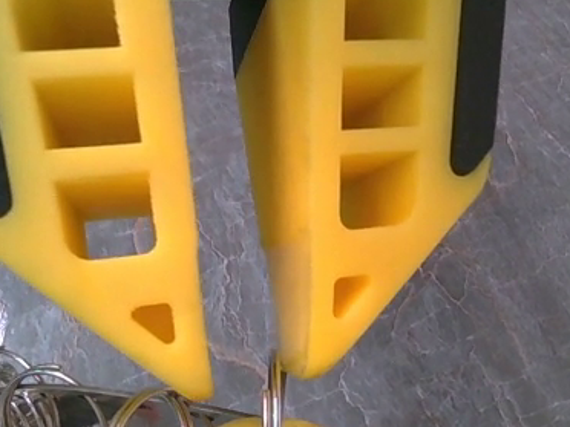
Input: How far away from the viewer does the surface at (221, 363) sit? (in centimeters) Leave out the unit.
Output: 24.4
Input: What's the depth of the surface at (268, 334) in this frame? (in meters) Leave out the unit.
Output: 0.253
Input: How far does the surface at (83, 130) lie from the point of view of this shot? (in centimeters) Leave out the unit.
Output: 7.7
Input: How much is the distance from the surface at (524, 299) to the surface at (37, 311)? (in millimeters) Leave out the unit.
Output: 216
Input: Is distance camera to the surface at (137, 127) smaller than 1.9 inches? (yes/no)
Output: no
